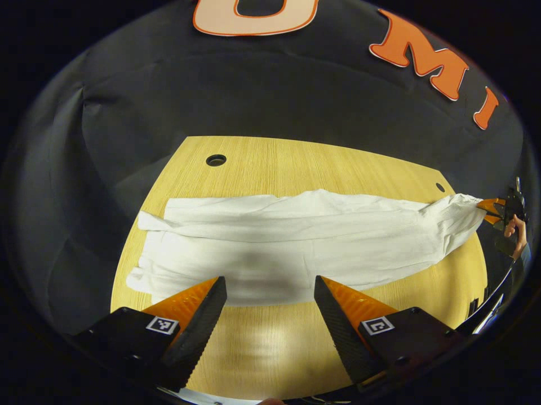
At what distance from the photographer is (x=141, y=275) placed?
222 mm

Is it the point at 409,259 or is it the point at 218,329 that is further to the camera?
the point at 409,259

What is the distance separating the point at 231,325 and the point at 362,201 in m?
0.405

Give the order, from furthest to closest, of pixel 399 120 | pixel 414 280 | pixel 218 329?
pixel 399 120, pixel 414 280, pixel 218 329

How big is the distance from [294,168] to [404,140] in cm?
47.8

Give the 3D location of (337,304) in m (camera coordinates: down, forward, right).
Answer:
(0.074, 0.092, 0.043)

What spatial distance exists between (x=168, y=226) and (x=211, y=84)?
0.412 m

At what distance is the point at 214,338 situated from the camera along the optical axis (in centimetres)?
17.9

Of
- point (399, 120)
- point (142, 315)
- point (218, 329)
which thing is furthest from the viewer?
point (399, 120)

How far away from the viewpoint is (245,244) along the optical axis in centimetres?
29.9

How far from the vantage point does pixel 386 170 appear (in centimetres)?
54.1

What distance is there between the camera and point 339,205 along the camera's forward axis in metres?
0.387

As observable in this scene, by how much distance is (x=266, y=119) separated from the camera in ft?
1.616

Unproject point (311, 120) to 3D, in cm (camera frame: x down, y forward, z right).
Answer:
(-28.9, 49.3, 12.7)

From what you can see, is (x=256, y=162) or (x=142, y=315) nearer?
(x=142, y=315)

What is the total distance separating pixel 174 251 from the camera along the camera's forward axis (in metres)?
0.270

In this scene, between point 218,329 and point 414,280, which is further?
point 414,280

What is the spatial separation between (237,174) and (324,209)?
0.229 meters

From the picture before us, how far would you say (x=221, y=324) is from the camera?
0.199 meters

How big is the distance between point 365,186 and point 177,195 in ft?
1.600

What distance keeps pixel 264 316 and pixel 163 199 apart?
0.336 m

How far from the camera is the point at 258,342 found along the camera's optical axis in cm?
18.6

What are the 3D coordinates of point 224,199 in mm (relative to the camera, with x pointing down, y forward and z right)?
(-8, 364, -95)
